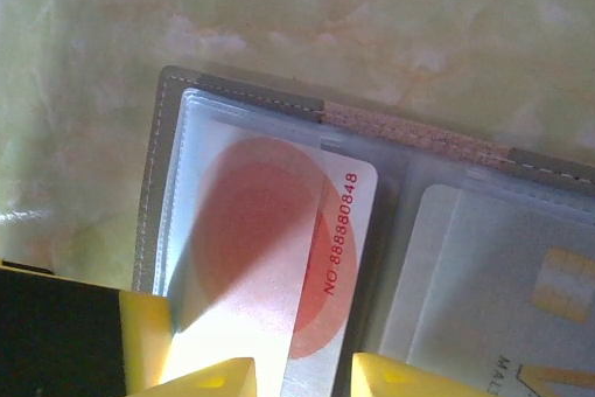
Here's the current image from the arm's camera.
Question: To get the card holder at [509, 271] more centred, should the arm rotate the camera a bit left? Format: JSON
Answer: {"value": "no"}

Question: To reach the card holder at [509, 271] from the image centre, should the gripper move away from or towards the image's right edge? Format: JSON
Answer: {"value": "towards"}

